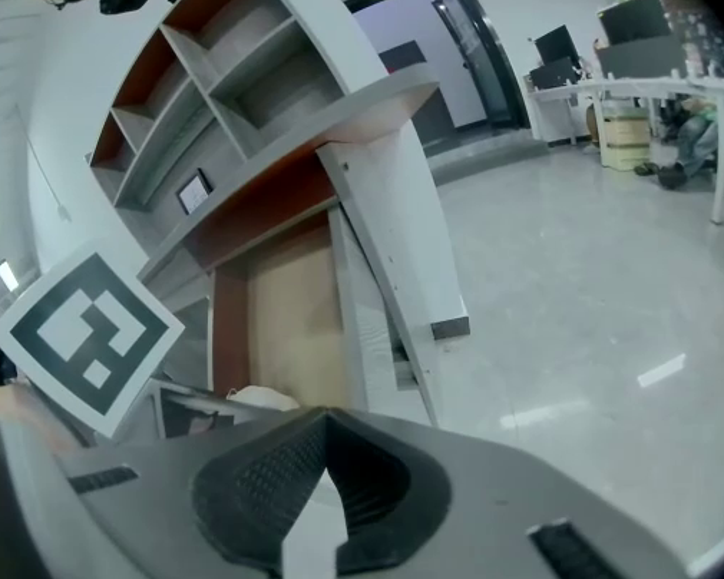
Input: Measure the straight-line distance from the point at (445,123) to the point at (366,383). In cm, please.
Output: roughly 401.6 centimeters
Input: How far from the camera would you say the point at (387,245) is, in cm?
Output: roughly 24.3 centimeters
Input: Tell me the distance from the viewpoint to the point at (158,251). In cm, please.
Output: roughly 16.6 centimeters
